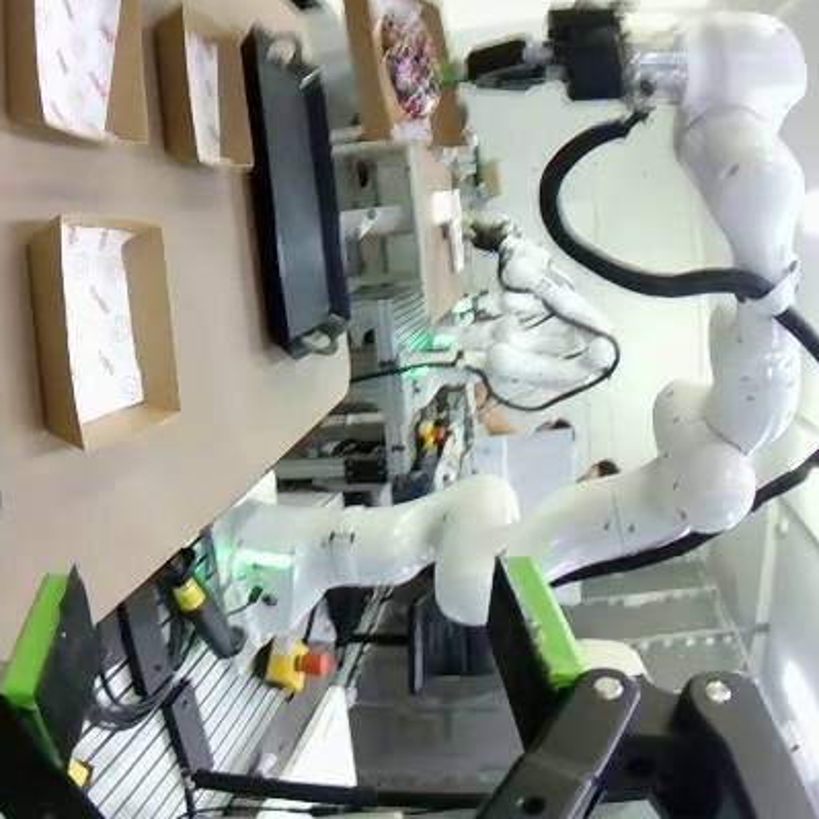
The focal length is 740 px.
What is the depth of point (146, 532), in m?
0.538
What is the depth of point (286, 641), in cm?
107.7
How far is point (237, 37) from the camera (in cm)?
77.3
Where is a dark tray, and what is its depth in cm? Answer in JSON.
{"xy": [296, 173], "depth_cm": 94.2}
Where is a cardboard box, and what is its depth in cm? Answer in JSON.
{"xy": [185, 120], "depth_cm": 61.0}
